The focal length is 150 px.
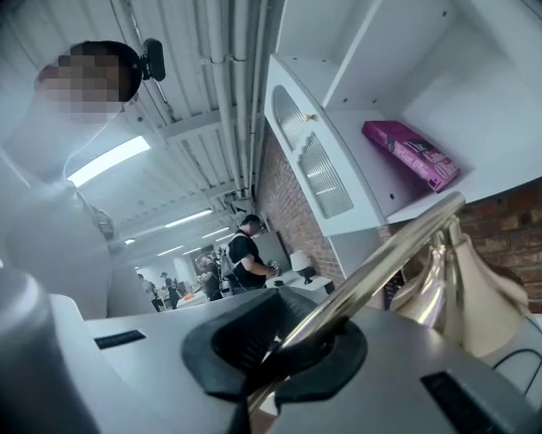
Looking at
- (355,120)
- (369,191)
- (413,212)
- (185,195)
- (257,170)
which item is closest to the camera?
(413,212)

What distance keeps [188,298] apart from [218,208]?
2.155 meters

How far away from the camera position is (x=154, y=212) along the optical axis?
3.027 meters

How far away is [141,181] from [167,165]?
1.955 feet

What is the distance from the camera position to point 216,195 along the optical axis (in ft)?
11.053

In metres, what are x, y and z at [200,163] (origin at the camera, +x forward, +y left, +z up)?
(2.463, 1.237, 0.925)

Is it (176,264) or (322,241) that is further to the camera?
(176,264)

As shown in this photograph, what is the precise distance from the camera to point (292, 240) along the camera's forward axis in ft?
7.388

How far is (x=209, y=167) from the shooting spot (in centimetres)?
268.2

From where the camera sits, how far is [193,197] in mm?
3288

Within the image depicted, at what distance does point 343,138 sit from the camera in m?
0.324

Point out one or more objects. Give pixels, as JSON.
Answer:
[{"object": "shade", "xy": [469, 304]}, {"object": "thin stem", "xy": [393, 248]}]

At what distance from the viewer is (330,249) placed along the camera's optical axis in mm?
1257

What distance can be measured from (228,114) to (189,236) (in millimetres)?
3029

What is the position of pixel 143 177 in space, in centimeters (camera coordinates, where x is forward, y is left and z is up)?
(207.5, 211.9, 63.3)

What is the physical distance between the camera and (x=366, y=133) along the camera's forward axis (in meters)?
0.325

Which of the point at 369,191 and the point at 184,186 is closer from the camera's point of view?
the point at 369,191

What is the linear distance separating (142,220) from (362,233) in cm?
408.4
